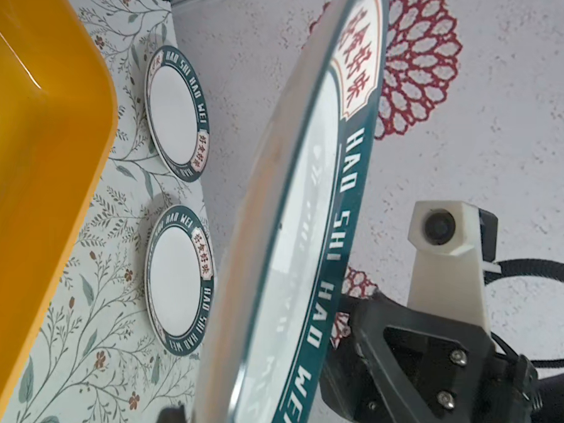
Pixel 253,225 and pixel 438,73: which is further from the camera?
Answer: Pixel 438,73
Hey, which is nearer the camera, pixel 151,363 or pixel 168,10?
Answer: Pixel 151,363
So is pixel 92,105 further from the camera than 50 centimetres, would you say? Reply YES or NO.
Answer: NO
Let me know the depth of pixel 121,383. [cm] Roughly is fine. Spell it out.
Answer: Forty-three centimetres
